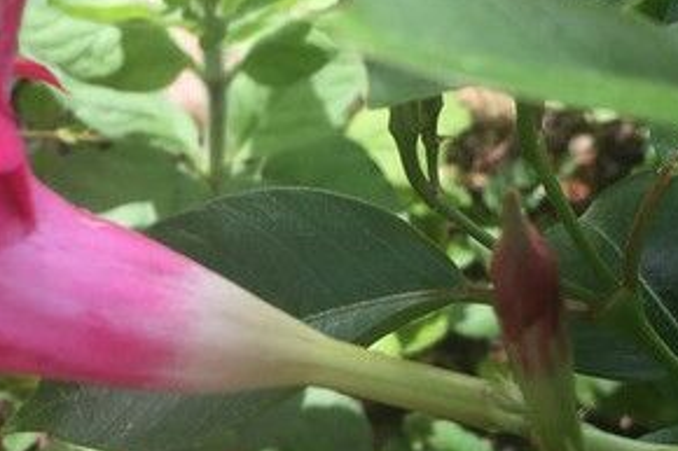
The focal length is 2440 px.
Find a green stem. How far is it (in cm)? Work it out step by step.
Location: (557, 192)
Edges: (515, 108), (609, 290)
Size in the image = √((609 − 515)² + (290 − 108)²) = 205 px
True size ≈ 2.1 cm
Depth = focal length × true size ÷ size in the image = 2440 × 2.1 ÷ 205 = 25.0 cm
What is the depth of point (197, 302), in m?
0.216
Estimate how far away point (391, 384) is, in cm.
21.7
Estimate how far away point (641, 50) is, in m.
0.171
